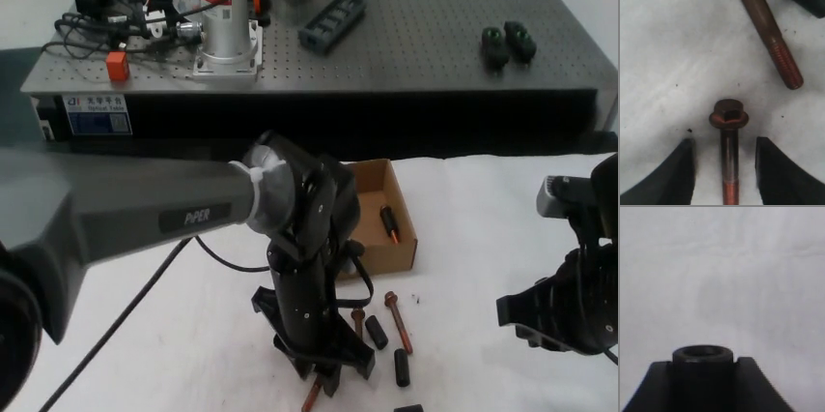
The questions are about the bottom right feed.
1. For the log: distance between the spot at <801, 353> and the spot at <749, 306>?
[A] 23 mm [B] 14 mm [C] 38 mm
C
2. How far from the camera would you say the spot at <801, 353> is?
[A] 348 mm [B] 221 mm [C] 548 mm
B
3. What is the depth value of the spot at <676, 212>?
[A] 40 mm [B] 71 mm [C] 128 mm [D] 229 mm
D
